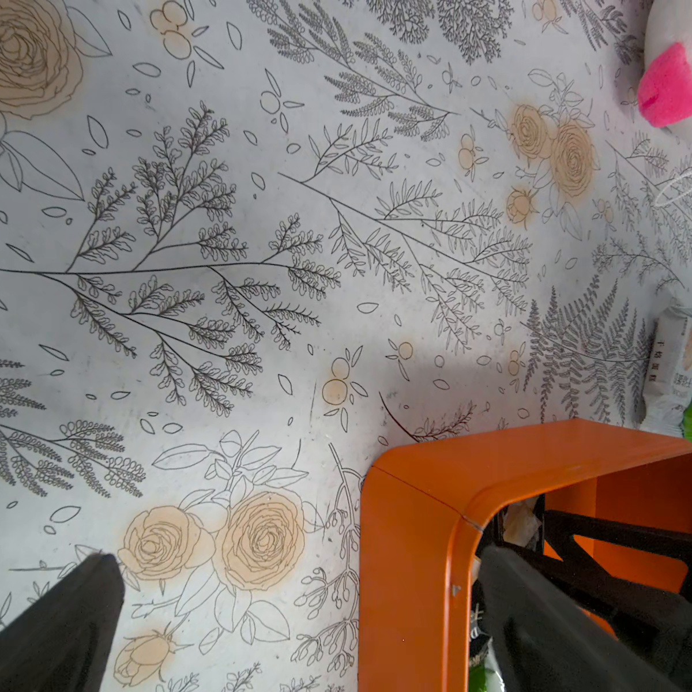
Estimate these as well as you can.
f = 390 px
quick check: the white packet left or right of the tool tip Going by the photo, right.
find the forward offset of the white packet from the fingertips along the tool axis Around 182 mm to go.
